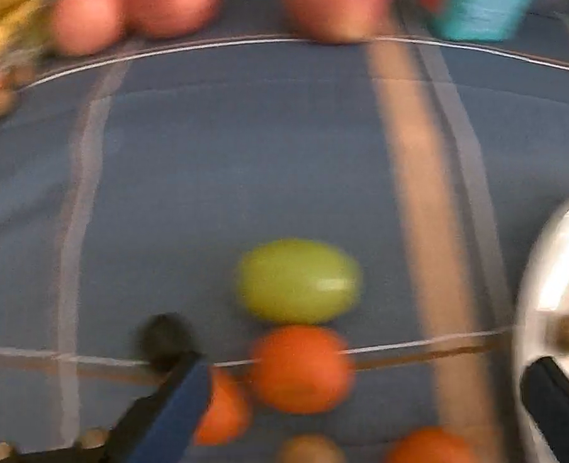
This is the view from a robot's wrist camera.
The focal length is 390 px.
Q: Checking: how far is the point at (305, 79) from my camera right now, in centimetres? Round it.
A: 25 cm
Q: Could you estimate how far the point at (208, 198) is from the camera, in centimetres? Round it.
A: 21 cm
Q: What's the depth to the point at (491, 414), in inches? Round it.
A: 6 in
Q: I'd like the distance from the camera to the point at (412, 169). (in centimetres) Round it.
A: 21 cm
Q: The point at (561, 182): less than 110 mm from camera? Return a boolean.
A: False
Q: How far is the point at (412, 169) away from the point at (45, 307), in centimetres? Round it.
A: 23 cm
